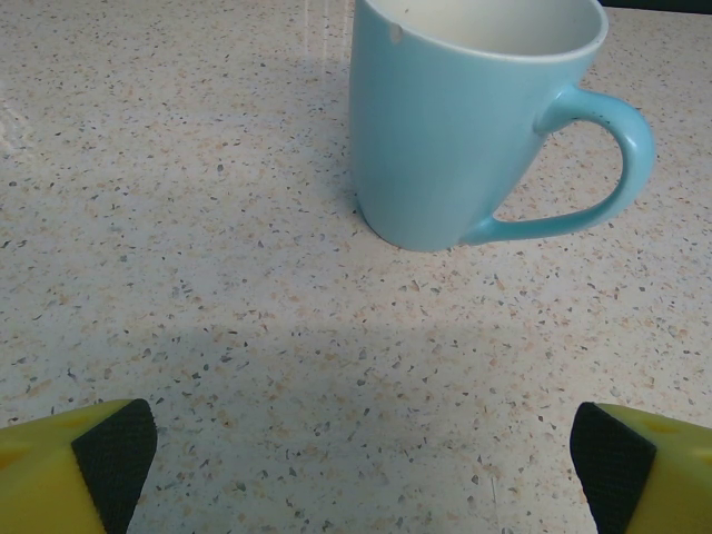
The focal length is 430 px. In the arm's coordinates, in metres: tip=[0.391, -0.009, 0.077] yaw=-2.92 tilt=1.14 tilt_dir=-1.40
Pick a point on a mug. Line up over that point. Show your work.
Mug: pixel (463, 83)
Going straight down, the gripper lands at: (341, 488)
Gap right in the picture ≈ 0.025 m
Gap up in the picture ≈ 0.089 m
Picture right, in the arm's axes = (cos(yaw), sin(yaw)) = (cos(-2.92), sin(-2.92)) = (-0.976, -0.220)
Picture up, in the arm's axes = (-sin(yaw), cos(yaw)) = (0.220, -0.976)
Move = gap right * picture right + gap up * picture up = 0.025 * (-0.976, -0.220) + 0.089 * (0.220, -0.976) = (-0.005, -0.092) m
Goal = tip + move = (0.391, -0.009) + (-0.005, -0.092) = (0.386, -0.101) m
Distance to move = sqrt((-0.005)^2 + (-0.092)^2) = 0.092 m
Lined up already (within 0.02 m)? 0.092 >= 0.02, so no
